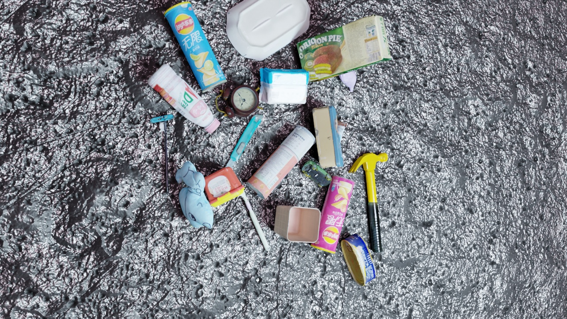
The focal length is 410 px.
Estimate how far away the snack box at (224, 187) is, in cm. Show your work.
Edge pixels: (206, 195), (238, 179)
Actual size across the view ~ 9.1 cm
Apparent size = sqrt((238 - 206)**2 + (195 - 179)**2) = 36 px
Depth = focal length * actual size / apparent size = 410 * 9.1 / 36 = 103.6 cm
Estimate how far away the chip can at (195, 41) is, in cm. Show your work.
Edge pixels: (175, 4), (214, 87)
Actual size across the view ~ 22.8 cm
Apparent size = sqrt((214 - 175)**2 + (87 - 4)**2) = 92 px
Depth = focal length * actual size / apparent size = 410 * 22.8 / 92 = 101.6 cm
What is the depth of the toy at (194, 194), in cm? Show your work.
Edge pixels: (185, 162), (201, 226)
Actual size across the view ~ 16.4 cm
Apparent size = sqrt((201 - 185)**2 + (226 - 162)**2) = 66 px
Depth = focal length * actual size / apparent size = 410 * 16.4 / 66 = 101.9 cm
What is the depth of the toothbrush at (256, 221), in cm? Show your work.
Edge pixels: (242, 193), (268, 250)
Actual size across the view ~ 17.0 cm
Apparent size = sqrt((268 - 242)**2 + (250 - 193)**2) = 63 px
Depth = focal length * actual size / apparent size = 410 * 17.0 / 63 = 110.6 cm
